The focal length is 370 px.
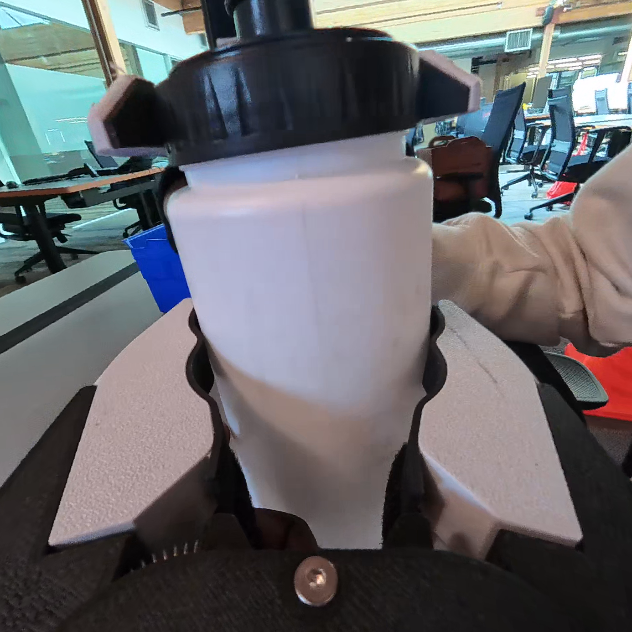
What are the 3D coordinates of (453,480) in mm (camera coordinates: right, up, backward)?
(25, -30, -64)

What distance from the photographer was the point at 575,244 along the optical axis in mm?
284

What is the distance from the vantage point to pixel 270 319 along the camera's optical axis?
0.281 ft

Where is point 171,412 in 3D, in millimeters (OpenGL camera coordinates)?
(-31, -21, -80)

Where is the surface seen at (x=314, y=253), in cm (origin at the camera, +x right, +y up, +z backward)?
(0.0, 1.3, -7.8)

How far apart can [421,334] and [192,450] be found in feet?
0.21

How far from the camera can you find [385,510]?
116 millimetres

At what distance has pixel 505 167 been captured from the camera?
196.35 inches

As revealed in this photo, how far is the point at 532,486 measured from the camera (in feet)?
0.21

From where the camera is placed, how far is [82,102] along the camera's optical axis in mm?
5108

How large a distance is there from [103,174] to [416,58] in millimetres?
2982

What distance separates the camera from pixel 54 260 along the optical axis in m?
2.33

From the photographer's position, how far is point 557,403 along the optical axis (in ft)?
0.26

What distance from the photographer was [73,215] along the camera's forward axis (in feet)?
10.33

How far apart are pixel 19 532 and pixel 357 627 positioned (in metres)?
0.05
